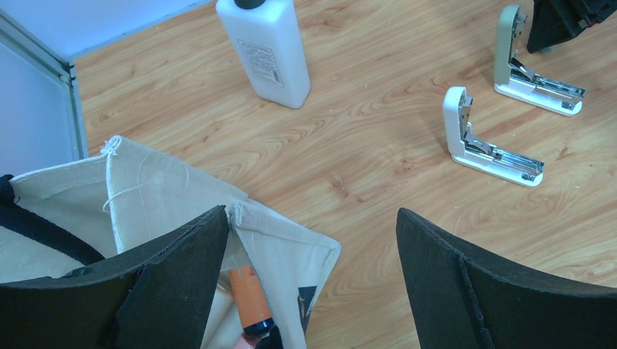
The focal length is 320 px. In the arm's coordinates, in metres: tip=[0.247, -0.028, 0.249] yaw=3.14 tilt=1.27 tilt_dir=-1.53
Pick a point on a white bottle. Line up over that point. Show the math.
White bottle: pixel (260, 21)
Where the gripper would land: (341, 267)
Error right in the picture ≈ -0.066 m
Error up in the picture ≈ 0.223 m
Picture right, in the arm's axes = (cos(yaw), sin(yaw)) = (cos(3.14), sin(3.14)) = (-1.000, 0.002)
Picture up, in the arm's axes = (-sin(yaw), cos(yaw)) = (-0.002, -1.000)
Move = error right × picture right + error up × picture up = -0.066 × (-1.000, 0.002) + 0.223 × (-0.002, -1.000) = (0.066, -0.223) m
Target = tip + move = (0.247, -0.028) + (0.066, -0.223) = (0.313, -0.251) m
Length of the move = √(0.066² + (-0.223)²) = 0.233 m
Lined up already (within 0.02 m)? 0.233 ≥ 0.02, so no
